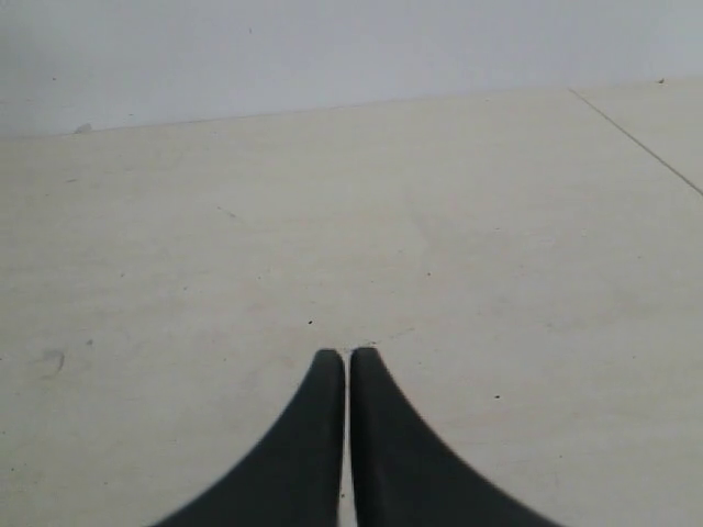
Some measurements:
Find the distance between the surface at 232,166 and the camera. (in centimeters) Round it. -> 56 centimeters.
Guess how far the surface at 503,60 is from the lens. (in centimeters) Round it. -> 67 centimeters.
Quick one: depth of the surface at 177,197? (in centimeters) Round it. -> 51 centimeters.
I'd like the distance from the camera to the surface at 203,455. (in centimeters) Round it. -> 29 centimeters.
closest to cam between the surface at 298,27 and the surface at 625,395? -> The surface at 625,395.
